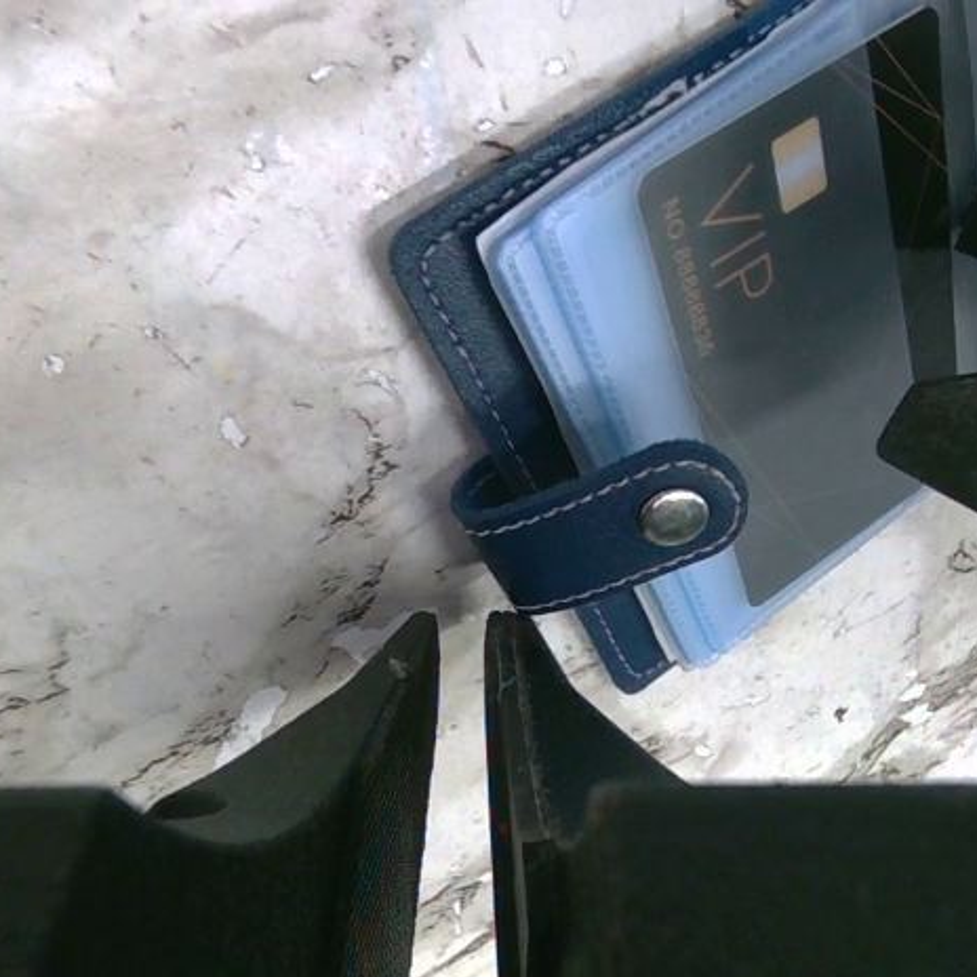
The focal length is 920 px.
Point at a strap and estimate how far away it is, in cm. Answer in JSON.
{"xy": [569, 542], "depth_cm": 12.7}
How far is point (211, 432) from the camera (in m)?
0.124
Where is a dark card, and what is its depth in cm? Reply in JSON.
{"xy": [786, 205], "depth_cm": 13.1}
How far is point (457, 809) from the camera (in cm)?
18.3
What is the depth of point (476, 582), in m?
0.156
